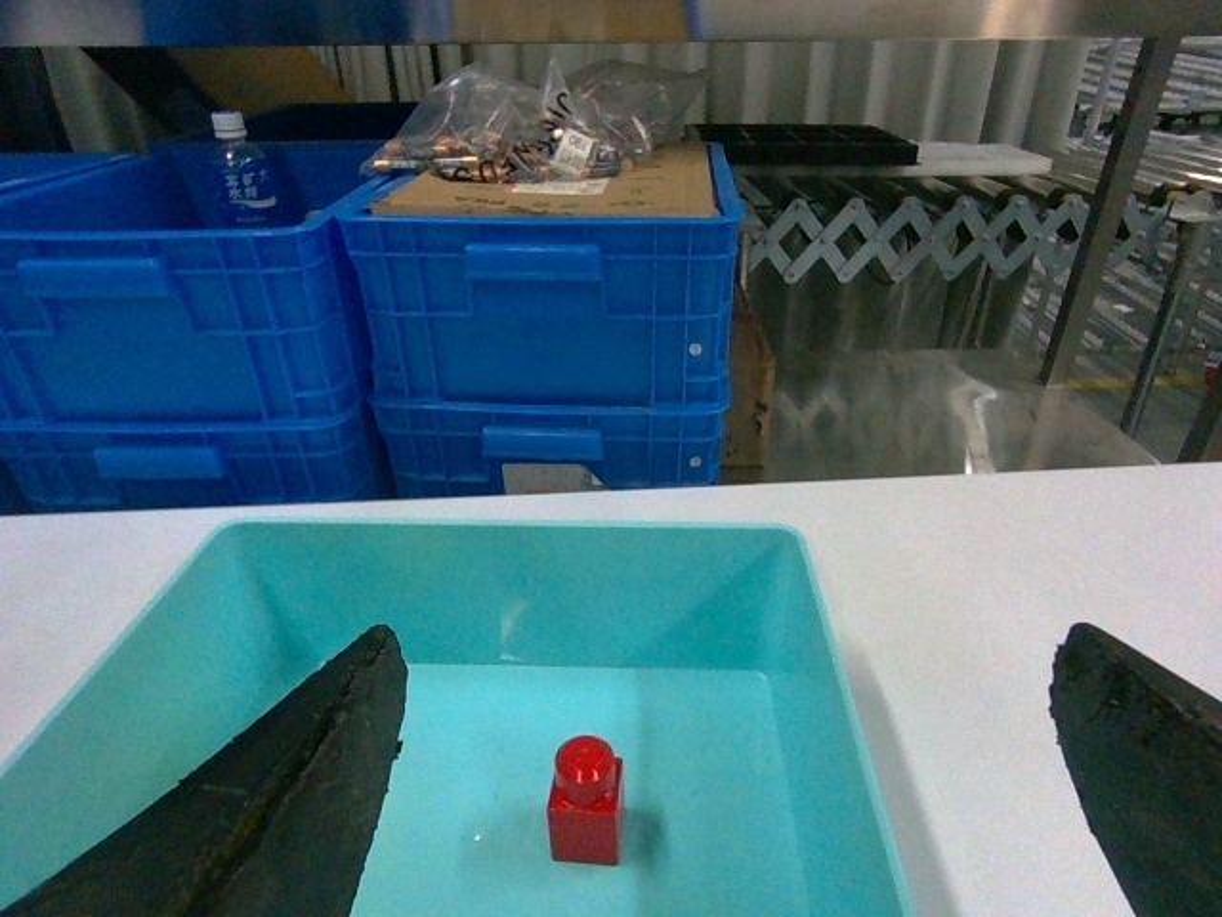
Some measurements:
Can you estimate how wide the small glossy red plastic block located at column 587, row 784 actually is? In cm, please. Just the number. 3.1
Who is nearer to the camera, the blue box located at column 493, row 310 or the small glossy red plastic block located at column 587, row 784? small glossy red plastic block
